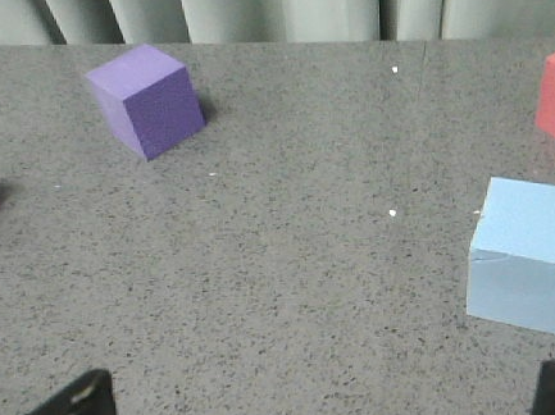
Q: Distance of the purple cube @ (146, 97) from the lens? Tell me briefly.
A: The depth of the purple cube @ (146, 97) is 48.7 cm.
Q: Do you know how wide the purple cube @ (146, 97) is? Tell me briefly.
A: The purple cube @ (146, 97) has a width of 7.6 cm.
